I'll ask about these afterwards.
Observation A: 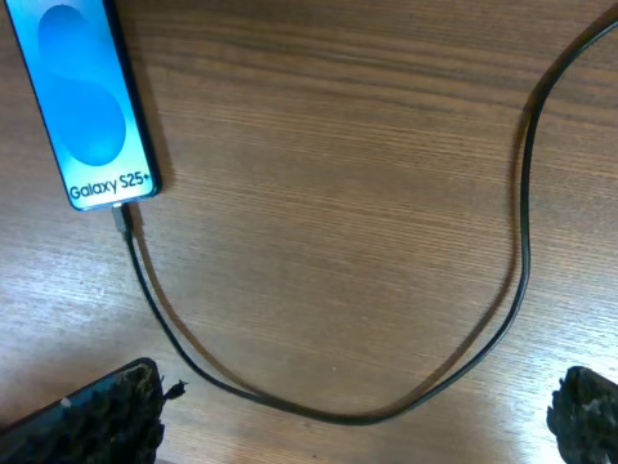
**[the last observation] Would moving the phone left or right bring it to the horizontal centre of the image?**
Right.

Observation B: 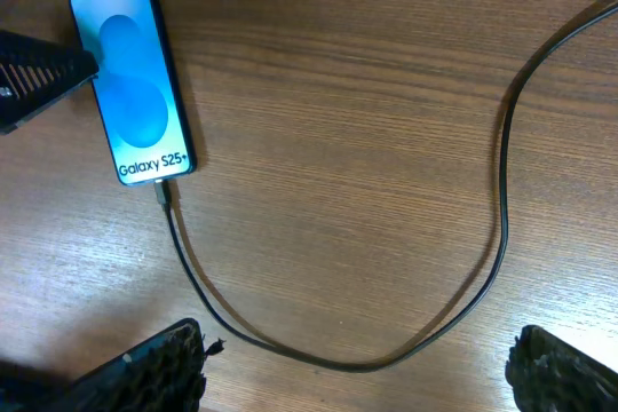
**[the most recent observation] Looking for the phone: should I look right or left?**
Left.

